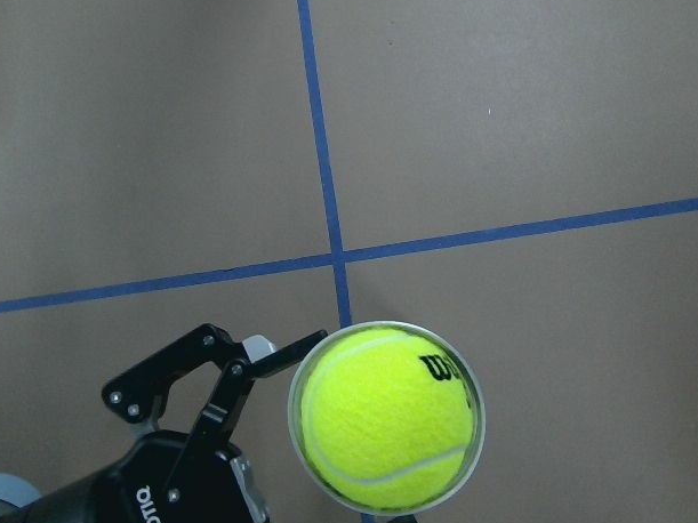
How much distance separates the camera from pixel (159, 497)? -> 230 millimetres.
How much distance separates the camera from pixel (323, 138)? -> 461 millimetres.
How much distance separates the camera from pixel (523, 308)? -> 415 millimetres.
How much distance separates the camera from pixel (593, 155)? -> 428 millimetres.
